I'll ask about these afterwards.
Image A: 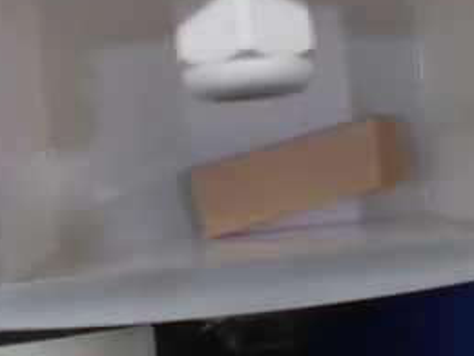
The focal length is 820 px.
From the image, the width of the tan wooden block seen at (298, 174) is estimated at 0.027 m.
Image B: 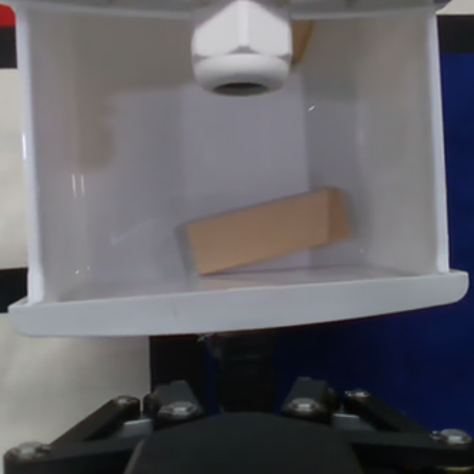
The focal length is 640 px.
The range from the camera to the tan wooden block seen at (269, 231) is 0.318 m.
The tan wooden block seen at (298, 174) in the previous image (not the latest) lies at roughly 0.283 m from the camera.
